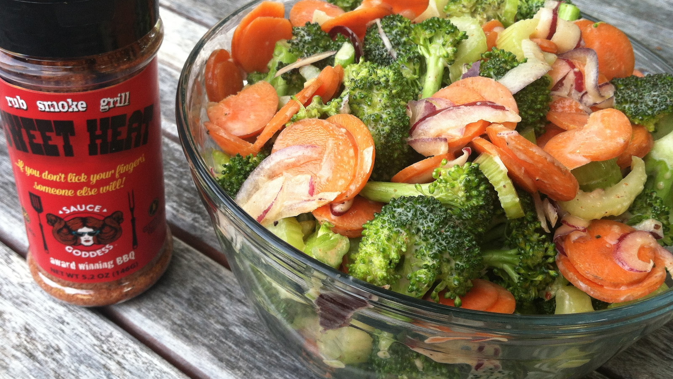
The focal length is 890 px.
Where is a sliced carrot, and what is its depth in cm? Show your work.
Position in the image: (611, 292)
Edges: (558, 270), (657, 288)
Size in the image = sqrt((657 - 558)**2 + (288 - 270)**2) = 101 px
Actual size ~ 3.5 cm
Depth = focal length * actual size / size in the image = 890 * 3.5 / 101 = 30.8 cm
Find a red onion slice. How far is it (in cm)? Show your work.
Position in the image: (460, 118)
Edges: (410, 131), (518, 115)
Size in the image = sqrt((518 - 410)**2 + (131 - 115)**2) = 109 px
Actual size ~ 4.0 cm
Depth = focal length * actual size / size in the image = 890 * 4.0 / 109 = 32.7 cm
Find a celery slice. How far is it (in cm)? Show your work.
Position in the image: (609, 196)
Edges: (572, 214), (647, 176)
Size in the image = sqrt((647 - 572)**2 + (214 - 176)**2) = 84 px
Actual size ~ 3.1 cm
Depth = focal length * actual size / size in the image = 890 * 3.1 / 84 = 32.8 cm
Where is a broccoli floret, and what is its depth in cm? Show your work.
Position in the image: (450, 193)
Edges: (366, 183), (497, 201)
Size in the image = sqrt((497 - 366)**2 + (201 - 183)**2) = 132 px
Actual size ~ 4.7 cm
Depth = focal length * actual size / size in the image = 890 * 4.7 / 132 = 31.7 cm
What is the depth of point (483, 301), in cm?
31.2
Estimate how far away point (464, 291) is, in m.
0.309
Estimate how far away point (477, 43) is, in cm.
36.6
